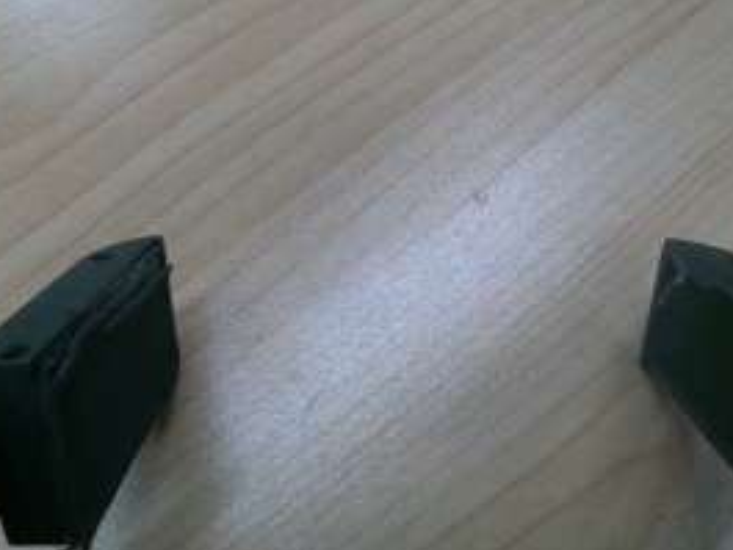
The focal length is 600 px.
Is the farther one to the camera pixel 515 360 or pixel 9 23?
pixel 9 23

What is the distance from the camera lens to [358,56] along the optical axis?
5.23 inches

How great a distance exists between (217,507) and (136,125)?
0.255ft

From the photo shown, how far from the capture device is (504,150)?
122mm

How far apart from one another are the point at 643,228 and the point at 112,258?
94 mm

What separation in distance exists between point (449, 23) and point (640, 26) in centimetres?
4.4

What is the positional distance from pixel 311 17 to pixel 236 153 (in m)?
0.040

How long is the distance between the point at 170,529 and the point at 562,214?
8.8cm

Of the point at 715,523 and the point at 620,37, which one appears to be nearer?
the point at 715,523

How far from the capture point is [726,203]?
0.118m

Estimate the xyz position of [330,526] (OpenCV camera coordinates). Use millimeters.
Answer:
(-6, 39, 92)

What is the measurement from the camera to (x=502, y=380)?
10.2 cm

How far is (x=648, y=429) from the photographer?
0.323 feet

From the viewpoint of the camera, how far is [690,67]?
13.3 centimetres

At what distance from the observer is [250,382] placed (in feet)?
0.332

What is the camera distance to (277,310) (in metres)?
0.107

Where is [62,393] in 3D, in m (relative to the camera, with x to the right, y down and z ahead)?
(-0.032, 0.013, 0.064)

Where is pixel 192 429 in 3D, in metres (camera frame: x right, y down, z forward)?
(-0.028, 0.025, 0.098)

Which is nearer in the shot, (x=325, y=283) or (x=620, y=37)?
(x=325, y=283)

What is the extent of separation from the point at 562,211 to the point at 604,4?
0.197 ft

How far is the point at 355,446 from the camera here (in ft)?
0.318
